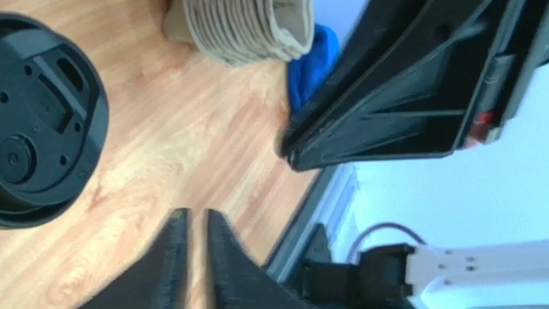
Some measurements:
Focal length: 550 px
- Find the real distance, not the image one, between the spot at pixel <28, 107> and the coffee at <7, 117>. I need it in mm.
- The coffee at <7, 117> lies at a distance from the spot at pixel <28, 107> of about 12 mm.
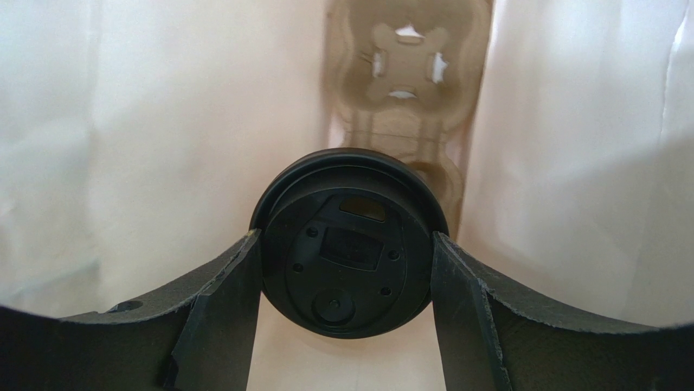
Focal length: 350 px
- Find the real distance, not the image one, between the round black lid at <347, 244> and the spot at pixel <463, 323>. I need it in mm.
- The spot at pixel <463, 323> lies at a distance from the round black lid at <347, 244> of about 56 mm.
